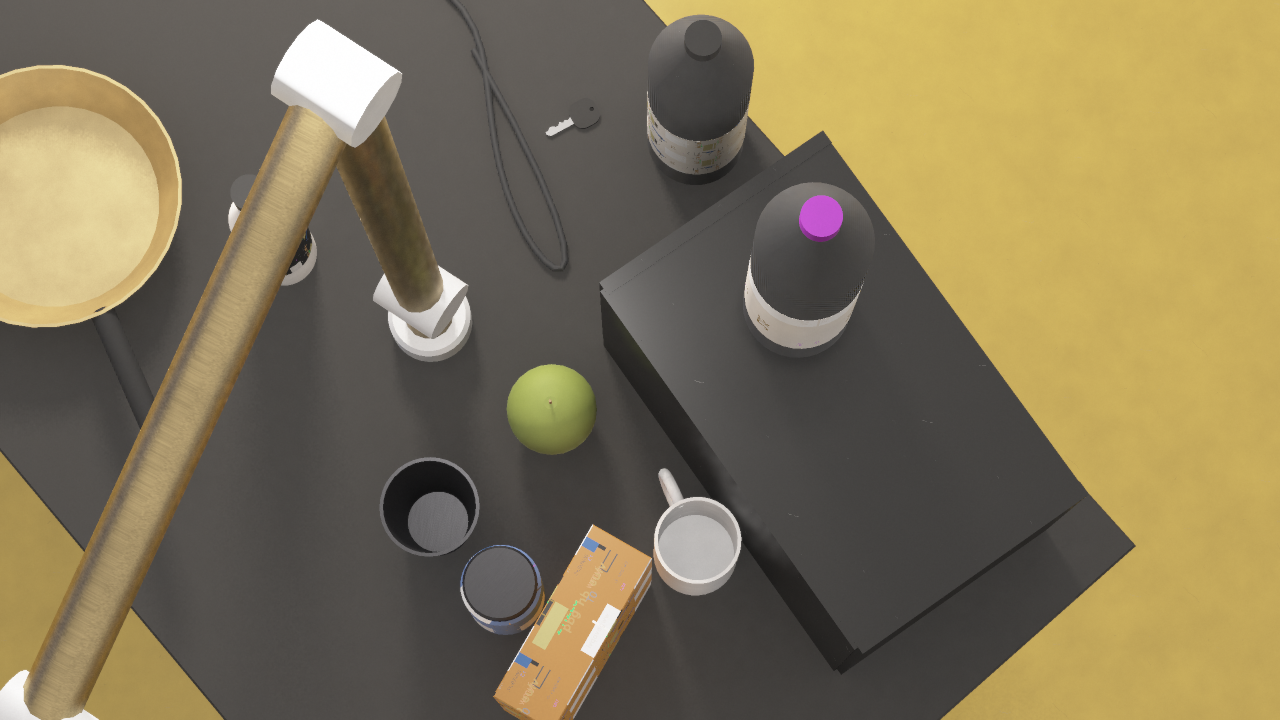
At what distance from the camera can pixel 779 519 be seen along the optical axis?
2236 millimetres

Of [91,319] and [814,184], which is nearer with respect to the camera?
[814,184]

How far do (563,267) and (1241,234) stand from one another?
975mm

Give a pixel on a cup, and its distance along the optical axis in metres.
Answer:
(429,507), 2.476 metres

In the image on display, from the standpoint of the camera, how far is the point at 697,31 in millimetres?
2235

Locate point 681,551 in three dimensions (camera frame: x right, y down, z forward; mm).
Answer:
(37, 169, 2469)

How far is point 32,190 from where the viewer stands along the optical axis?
8.292 ft

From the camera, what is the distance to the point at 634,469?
2.486 meters

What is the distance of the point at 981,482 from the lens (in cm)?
224.1

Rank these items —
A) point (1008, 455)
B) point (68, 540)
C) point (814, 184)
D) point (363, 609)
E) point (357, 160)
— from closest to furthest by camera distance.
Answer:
point (357, 160) < point (814, 184) < point (1008, 455) < point (363, 609) < point (68, 540)

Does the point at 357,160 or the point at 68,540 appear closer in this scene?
the point at 357,160

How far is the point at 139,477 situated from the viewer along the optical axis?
1782mm

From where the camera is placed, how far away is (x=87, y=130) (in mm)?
2537

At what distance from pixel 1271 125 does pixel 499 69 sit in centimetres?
104.0

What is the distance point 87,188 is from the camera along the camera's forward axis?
252.8 cm

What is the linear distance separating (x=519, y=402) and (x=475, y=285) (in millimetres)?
141

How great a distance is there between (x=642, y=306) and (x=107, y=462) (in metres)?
0.541

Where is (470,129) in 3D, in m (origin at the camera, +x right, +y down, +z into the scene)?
(-0.154, -0.210, 2.542)
